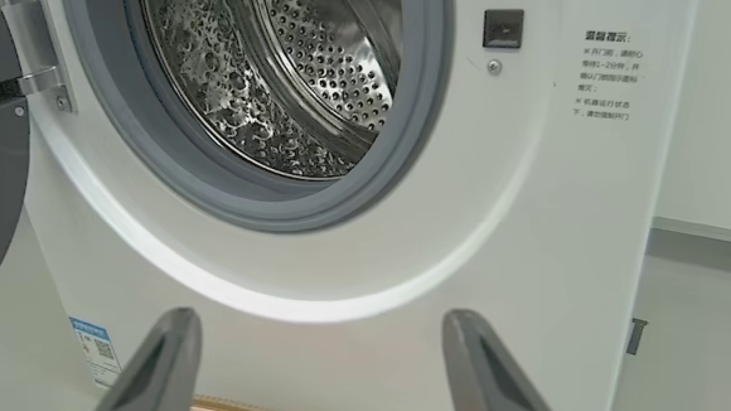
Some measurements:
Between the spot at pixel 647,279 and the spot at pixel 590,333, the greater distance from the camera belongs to the spot at pixel 647,279.
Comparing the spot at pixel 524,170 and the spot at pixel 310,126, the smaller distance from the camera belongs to the spot at pixel 524,170.
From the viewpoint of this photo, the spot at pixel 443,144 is 38.9 cm away.
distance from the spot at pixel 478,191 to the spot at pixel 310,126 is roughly 41.2 cm
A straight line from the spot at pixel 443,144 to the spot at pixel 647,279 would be 63.1 cm long.
